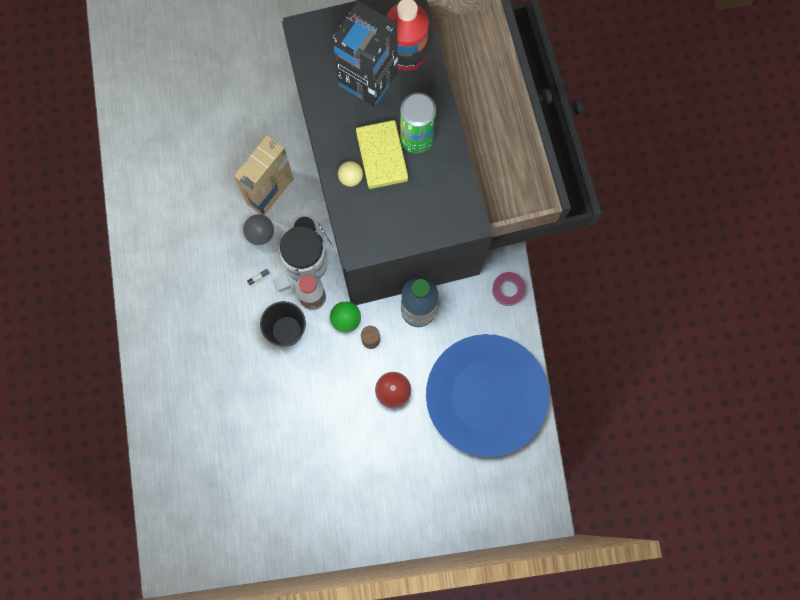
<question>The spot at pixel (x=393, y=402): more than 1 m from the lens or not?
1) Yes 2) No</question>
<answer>1</answer>
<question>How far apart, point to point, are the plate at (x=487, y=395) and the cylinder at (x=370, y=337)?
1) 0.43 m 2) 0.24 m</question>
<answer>2</answer>
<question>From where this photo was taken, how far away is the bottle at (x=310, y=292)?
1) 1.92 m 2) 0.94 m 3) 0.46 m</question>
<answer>1</answer>
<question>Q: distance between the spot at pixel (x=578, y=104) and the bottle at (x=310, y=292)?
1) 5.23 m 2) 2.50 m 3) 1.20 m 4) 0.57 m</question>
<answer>4</answer>
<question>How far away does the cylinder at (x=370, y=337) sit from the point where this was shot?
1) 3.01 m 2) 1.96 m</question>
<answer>2</answer>
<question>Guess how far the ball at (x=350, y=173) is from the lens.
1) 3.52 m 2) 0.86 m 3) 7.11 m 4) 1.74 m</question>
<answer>4</answer>
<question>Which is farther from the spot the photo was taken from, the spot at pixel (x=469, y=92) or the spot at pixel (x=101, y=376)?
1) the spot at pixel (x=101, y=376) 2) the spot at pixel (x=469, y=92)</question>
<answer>1</answer>
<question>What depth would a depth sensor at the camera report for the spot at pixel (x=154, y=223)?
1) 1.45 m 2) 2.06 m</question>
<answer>2</answer>
